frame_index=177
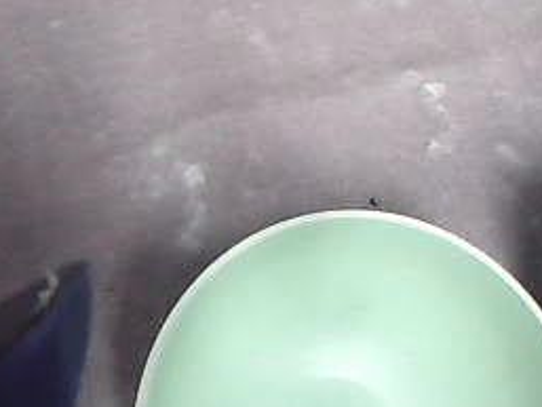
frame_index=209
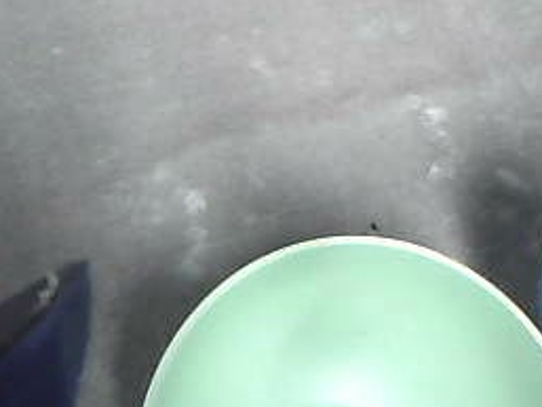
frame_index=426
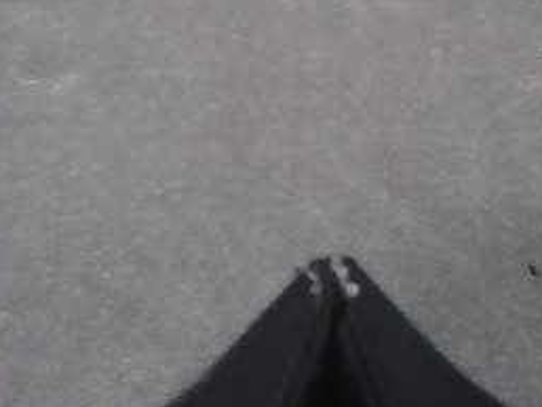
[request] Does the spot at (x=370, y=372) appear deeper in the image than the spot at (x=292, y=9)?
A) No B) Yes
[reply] A
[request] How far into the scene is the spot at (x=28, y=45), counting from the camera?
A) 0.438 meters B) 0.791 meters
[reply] A
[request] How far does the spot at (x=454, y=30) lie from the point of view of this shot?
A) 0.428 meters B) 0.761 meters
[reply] A
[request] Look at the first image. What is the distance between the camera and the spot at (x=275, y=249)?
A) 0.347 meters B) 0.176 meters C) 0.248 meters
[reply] A
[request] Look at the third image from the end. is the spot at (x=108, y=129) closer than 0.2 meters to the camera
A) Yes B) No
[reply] B
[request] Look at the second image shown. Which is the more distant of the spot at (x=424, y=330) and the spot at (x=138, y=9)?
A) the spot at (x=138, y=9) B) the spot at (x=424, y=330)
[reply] A
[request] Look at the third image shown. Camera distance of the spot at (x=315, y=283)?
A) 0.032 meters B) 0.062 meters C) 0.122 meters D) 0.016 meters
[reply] C
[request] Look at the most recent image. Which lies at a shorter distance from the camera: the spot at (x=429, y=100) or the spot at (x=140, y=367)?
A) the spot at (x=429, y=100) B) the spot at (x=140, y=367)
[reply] B
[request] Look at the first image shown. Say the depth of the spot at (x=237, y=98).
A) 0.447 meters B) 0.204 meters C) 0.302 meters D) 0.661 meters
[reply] A
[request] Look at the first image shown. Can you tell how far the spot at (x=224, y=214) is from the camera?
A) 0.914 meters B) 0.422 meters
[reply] B
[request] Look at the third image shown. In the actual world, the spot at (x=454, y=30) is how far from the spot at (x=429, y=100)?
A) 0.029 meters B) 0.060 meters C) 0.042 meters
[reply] B
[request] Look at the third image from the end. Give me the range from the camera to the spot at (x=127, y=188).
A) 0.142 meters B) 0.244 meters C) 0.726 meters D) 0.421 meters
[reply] D
